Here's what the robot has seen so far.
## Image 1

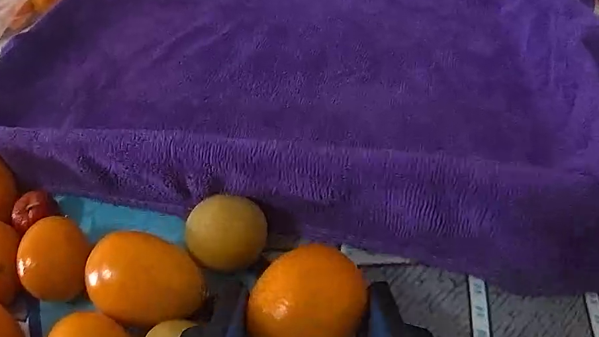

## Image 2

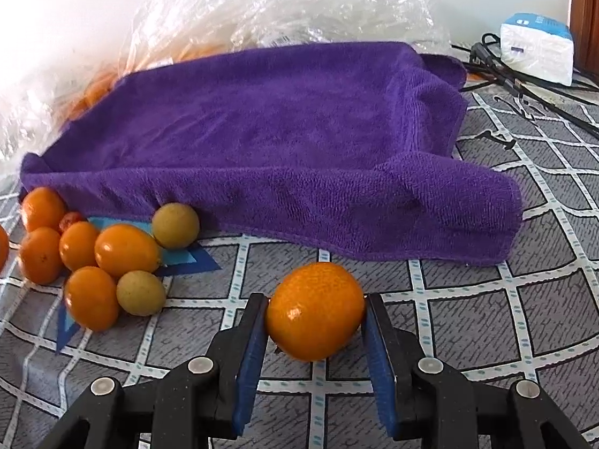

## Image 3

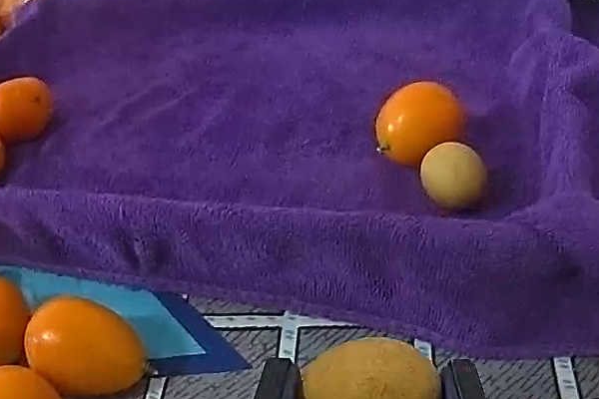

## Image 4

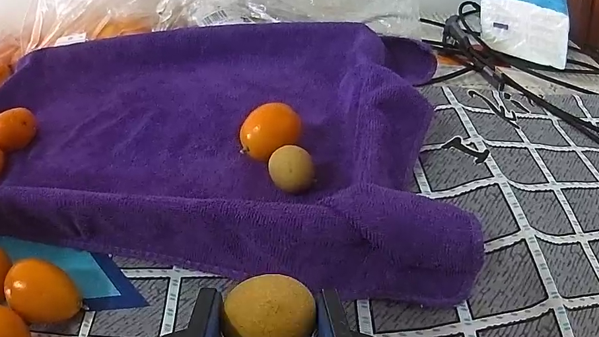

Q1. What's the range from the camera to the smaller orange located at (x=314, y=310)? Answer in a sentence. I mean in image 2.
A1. The z-distance from the camera to the smaller orange located at (x=314, y=310) is 99mm.

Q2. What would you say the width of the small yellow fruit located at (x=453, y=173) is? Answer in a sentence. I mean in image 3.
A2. For the small yellow fruit located at (x=453, y=173), the width is 26mm.

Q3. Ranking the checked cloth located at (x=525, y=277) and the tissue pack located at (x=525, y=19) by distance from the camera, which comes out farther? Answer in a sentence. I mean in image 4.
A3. Comparing how far the checked cloth located at (x=525, y=277) and the tissue pack located at (x=525, y=19) are from the camera, the farther is the tissue pack.

